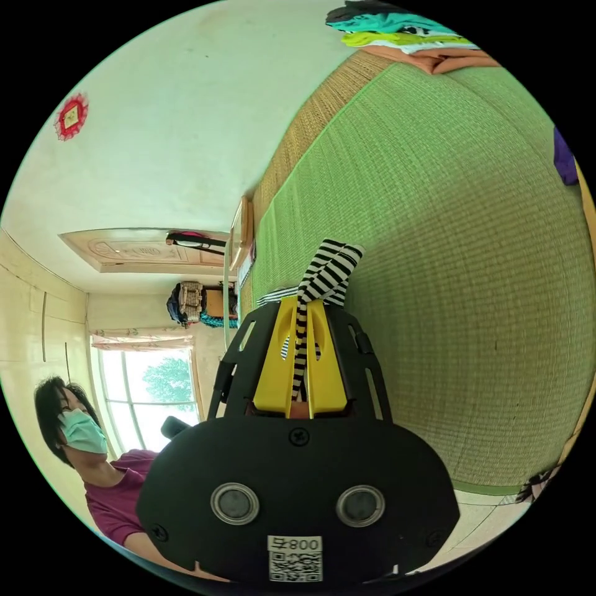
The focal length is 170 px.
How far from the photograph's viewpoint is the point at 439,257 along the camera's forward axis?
0.572 ft

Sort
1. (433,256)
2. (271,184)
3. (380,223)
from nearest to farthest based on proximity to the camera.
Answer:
1. (433,256)
2. (380,223)
3. (271,184)

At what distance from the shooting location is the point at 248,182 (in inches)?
34.15

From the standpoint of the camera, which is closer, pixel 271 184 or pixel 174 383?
pixel 271 184

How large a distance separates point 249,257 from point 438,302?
0.895m

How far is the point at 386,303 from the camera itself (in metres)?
0.249

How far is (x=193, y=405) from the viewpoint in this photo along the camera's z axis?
3.015 m

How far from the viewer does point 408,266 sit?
0.707 ft

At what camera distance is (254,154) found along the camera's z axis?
669 mm

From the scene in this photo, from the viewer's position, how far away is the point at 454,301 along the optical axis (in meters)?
0.159

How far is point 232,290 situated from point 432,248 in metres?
2.834

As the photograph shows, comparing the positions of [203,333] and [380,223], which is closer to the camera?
[380,223]

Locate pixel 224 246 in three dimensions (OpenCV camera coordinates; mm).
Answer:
(-672, -509, 1407)

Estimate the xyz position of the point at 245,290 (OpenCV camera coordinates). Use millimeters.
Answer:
(-348, -85, 1074)

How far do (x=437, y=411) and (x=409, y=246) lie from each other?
231 millimetres

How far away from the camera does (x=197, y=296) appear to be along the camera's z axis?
2.403 metres

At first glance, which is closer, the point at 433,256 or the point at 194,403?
the point at 433,256

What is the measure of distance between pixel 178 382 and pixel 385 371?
407.5cm

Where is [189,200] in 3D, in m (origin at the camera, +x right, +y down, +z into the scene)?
(-0.743, -0.690, 0.904)

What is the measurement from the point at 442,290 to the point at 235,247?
1.092 metres

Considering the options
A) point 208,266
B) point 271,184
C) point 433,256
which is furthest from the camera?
point 208,266

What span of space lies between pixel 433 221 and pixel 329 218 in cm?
23.7

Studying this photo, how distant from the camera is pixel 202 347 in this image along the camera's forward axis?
3.067m
